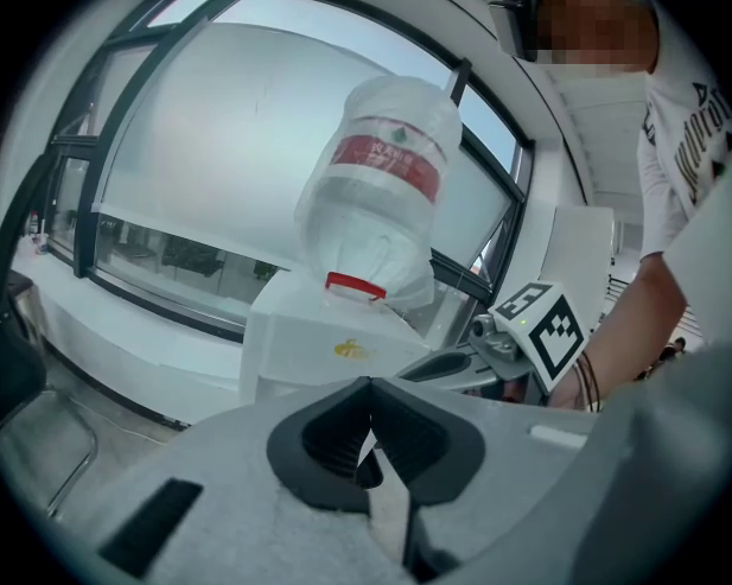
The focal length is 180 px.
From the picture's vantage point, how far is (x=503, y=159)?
106.1 cm

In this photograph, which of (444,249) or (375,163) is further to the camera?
(444,249)

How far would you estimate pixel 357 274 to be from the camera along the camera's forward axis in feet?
0.957

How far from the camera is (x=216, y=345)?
0.627 metres

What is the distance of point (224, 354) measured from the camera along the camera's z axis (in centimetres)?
61.2

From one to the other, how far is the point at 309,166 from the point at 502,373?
924mm

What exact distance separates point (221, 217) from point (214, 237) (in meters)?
0.096

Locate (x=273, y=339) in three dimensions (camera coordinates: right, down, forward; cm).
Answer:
(-11.7, 6.0, 20.9)

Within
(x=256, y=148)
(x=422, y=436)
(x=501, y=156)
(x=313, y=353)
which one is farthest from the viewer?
(x=501, y=156)

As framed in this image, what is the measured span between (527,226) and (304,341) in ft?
5.346

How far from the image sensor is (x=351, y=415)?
79 millimetres

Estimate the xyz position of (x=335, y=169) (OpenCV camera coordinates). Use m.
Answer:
(-0.051, -0.201, 0.256)

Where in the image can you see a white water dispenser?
(332,348)

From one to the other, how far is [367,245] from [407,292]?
13.3 cm

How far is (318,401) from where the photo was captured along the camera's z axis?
0.071m

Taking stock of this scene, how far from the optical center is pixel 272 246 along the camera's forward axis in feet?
2.450

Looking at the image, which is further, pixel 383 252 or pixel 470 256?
pixel 470 256

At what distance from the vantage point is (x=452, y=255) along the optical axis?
119.3cm

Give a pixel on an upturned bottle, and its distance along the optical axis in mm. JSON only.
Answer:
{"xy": [381, 167], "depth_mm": 235}
